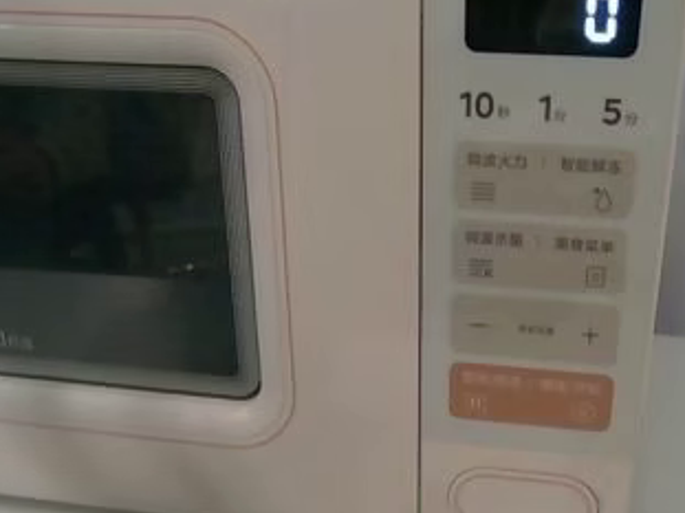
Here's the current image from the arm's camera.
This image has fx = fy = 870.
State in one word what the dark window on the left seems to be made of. Glass
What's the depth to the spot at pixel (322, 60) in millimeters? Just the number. 287
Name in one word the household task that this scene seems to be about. Microwaving
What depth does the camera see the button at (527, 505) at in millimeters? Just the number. 316
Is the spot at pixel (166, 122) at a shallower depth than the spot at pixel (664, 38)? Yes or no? No
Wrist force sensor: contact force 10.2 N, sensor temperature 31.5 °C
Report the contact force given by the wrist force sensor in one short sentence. The contact force is 10.2 N.
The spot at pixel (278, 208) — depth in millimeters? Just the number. 309
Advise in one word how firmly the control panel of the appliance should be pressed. Gently
